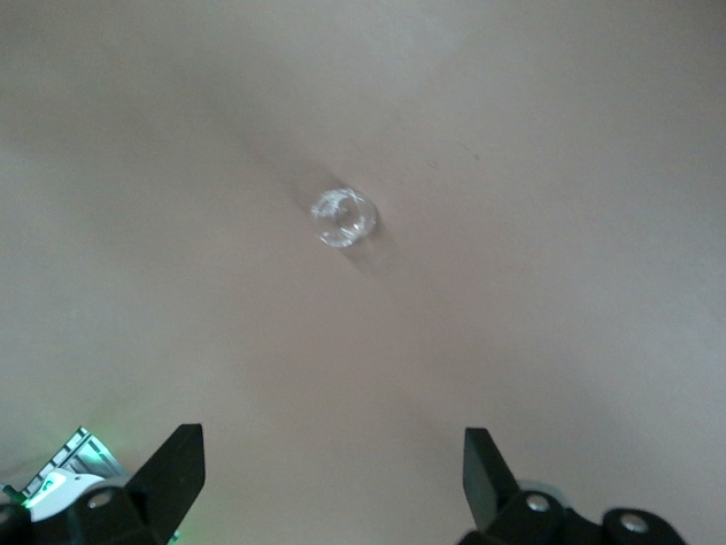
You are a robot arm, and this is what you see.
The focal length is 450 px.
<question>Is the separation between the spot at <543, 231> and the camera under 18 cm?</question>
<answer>No</answer>
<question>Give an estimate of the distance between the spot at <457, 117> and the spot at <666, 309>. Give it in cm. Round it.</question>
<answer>25 cm</answer>
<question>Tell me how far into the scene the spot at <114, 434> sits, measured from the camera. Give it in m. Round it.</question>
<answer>0.58 m</answer>
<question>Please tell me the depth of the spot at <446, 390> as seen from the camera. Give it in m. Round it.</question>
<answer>0.45 m</answer>
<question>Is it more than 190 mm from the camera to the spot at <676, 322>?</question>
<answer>Yes</answer>
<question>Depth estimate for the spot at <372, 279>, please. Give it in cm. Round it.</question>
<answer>45 cm</answer>
